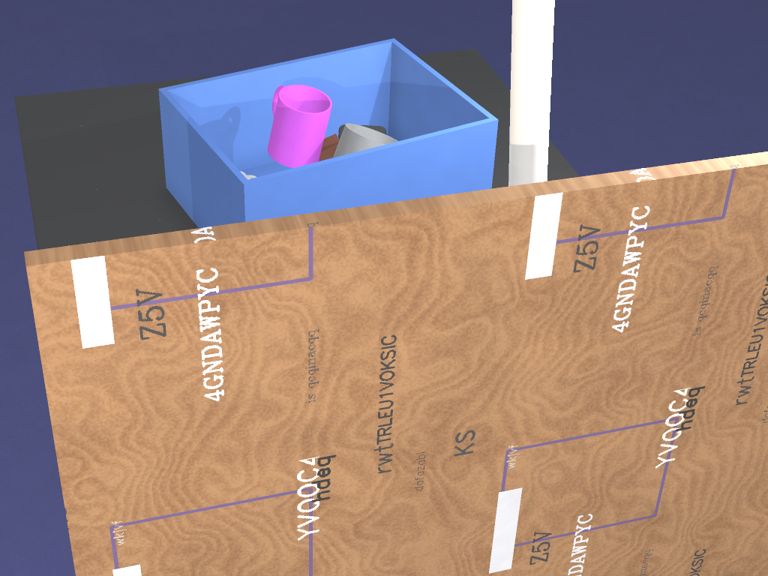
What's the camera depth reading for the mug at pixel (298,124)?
Roughly 1.82 m from the viewpoint.
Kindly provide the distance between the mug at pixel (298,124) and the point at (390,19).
It comes to 2.27 m.
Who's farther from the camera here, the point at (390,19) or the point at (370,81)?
Probably the point at (390,19).
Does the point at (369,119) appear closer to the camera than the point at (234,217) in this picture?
no
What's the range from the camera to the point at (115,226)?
Roughly 1.88 m from the viewpoint.
